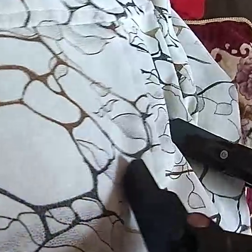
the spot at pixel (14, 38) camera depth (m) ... 0.102
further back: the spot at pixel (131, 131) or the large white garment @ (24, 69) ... spot at pixel (131, 131)
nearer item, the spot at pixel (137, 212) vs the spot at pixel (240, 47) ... spot at pixel (137, 212)
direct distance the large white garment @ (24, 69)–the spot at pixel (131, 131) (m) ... 0.055
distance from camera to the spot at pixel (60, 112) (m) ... 0.106
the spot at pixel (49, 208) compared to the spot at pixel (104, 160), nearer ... spot at pixel (49, 208)
